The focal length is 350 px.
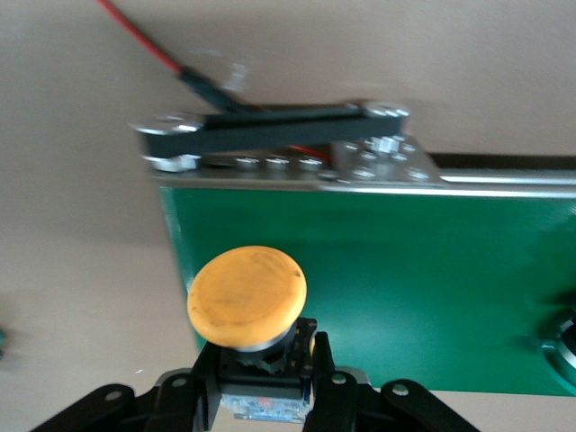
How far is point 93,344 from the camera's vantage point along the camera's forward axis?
0.34 meters

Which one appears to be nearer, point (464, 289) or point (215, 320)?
point (215, 320)

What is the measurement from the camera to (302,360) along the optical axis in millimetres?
130

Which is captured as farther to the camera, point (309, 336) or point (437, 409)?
point (309, 336)

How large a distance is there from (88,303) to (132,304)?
0.132ft

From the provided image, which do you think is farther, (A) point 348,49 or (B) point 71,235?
(B) point 71,235

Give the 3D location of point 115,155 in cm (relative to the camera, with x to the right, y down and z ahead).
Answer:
(-11.5, -4.2, 22.7)

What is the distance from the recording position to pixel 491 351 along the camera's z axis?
207 millimetres

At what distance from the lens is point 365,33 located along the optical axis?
18.1 cm

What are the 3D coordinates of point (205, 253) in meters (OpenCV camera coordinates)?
(-0.044, 0.017, 0.181)

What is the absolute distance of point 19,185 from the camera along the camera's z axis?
9.60 inches

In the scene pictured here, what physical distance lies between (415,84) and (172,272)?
22.1cm

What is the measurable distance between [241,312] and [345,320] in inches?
4.27

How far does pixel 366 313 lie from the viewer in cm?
19.6

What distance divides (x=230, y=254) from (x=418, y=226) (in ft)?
0.30

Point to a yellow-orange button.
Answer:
(247,297)

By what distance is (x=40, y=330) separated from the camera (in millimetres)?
330

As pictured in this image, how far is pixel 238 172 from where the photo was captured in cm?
15.9
